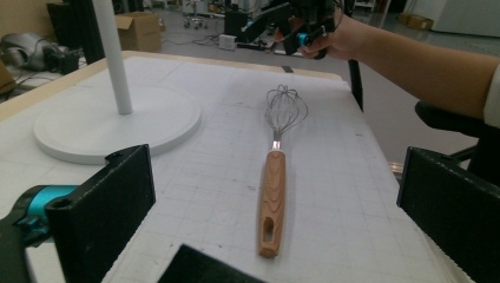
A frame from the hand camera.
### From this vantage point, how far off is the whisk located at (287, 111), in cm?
Roughly 42.6 cm

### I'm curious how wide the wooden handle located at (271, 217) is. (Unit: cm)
Roughly 2.1 cm

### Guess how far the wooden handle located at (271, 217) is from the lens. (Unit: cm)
Roughly 21.7 cm

